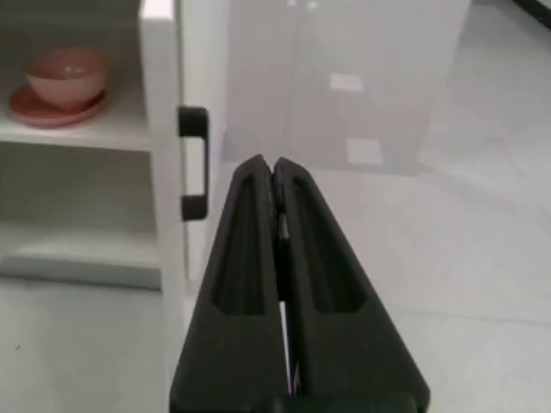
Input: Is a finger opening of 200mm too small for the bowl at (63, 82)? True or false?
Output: False.
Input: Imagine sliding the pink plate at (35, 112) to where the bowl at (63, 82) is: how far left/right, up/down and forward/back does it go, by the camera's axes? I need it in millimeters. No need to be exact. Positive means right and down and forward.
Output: (60, -42, -33)
